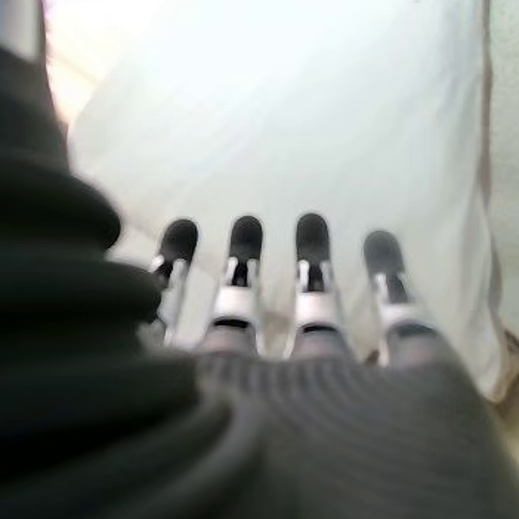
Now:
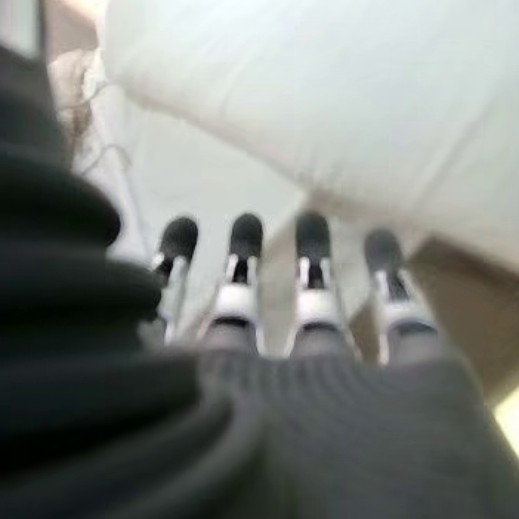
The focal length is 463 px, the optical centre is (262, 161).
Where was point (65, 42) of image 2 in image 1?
hidden
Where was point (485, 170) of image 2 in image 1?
hidden
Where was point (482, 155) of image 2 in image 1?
hidden
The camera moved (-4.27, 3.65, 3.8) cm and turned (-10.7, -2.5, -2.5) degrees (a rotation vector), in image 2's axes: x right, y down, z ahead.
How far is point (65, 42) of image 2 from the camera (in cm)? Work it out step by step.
Same point in image 1: hidden, so can't triangulate
Depth by eye ≈ 313.7 cm
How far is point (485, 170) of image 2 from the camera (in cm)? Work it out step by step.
Same point in image 1: hidden, so can't triangulate
Depth by eye ≈ 43.3 cm
